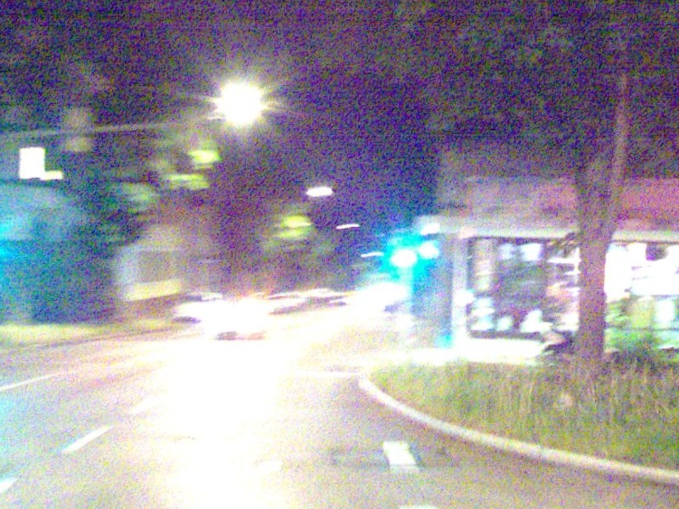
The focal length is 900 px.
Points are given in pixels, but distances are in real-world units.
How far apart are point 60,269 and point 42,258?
1173 mm

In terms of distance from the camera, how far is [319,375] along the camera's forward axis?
18.5 m

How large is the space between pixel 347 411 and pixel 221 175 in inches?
2165

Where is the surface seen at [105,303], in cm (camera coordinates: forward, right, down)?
(3329, -838, 173)

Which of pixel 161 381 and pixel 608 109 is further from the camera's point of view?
pixel 161 381

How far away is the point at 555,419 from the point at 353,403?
15.6 feet

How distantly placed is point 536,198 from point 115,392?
9553 millimetres

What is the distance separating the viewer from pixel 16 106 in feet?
92.1

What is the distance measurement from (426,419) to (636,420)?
132 inches

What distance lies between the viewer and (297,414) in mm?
12139

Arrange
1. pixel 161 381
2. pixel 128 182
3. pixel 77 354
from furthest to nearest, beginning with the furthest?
1. pixel 128 182
2. pixel 77 354
3. pixel 161 381

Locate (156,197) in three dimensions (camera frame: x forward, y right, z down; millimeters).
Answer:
(33367, -6522, -1986)

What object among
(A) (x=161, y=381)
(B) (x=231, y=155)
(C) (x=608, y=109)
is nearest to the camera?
(C) (x=608, y=109)

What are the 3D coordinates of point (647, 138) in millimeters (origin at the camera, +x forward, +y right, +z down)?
(10716, 3747, -1369)

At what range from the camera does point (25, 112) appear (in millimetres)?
32866

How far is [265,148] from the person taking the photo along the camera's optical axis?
63.3 meters

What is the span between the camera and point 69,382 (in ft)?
54.0

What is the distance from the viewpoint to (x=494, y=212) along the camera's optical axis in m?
19.4

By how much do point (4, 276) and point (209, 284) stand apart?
103ft

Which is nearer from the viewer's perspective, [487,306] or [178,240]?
[487,306]

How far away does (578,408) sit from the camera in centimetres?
1001

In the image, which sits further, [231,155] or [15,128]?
[231,155]

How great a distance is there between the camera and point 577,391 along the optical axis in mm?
11113
